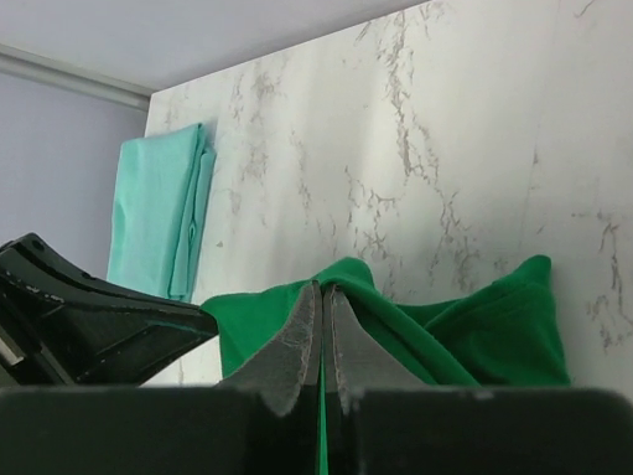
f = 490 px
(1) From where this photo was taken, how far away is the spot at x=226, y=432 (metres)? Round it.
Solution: 0.03 m.
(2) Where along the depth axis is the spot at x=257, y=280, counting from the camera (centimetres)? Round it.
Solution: 39 cm.
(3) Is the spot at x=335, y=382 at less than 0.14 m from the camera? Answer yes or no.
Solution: Yes.
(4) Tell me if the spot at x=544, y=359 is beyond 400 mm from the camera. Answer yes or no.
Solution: No.
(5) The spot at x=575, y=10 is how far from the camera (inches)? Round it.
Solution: 8 in.
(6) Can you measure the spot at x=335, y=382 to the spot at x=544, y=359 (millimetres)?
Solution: 133 mm.
